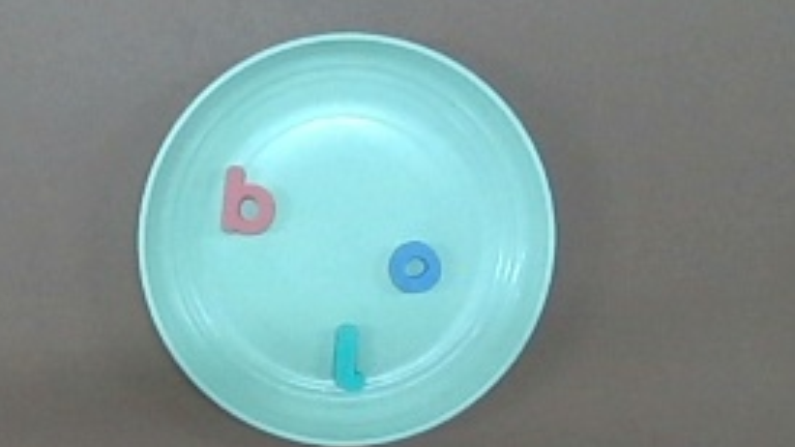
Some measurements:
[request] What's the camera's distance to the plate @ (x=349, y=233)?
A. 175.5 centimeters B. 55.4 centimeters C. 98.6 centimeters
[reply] B
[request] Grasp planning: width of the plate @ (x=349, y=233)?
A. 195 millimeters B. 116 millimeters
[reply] A
